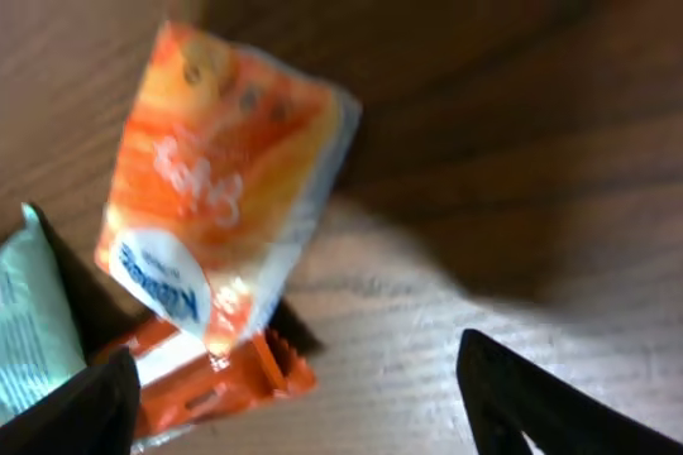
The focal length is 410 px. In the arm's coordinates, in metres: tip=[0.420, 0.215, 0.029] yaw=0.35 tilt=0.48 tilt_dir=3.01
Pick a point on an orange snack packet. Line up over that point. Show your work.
Orange snack packet: pixel (223, 190)
Spot straight below the gripper: (338, 314)
Error right in the picture ~ -0.019 m
Error up in the picture ~ 0.042 m
Picture right, in the arm's axes = (cos(yaw), sin(yaw)) = (cos(0.35), sin(0.35)) = (0.939, 0.343)
Picture up, in the arm's axes = (-sin(yaw), cos(yaw)) = (-0.343, 0.939)
Move = error right * picture right + error up * picture up = -0.019 * (0.939, 0.343) + 0.042 * (-0.343, 0.939) = (-0.032, 0.033) m
Goal = tip + move = (0.420, 0.215) + (-0.032, 0.033) = (0.388, 0.248) m
Length of the move = sqrt((-0.032)**2 + 0.033**2) = 0.046 m
Lined up before the move (within 0.02 m)? 0.046 >= 0.02, so no
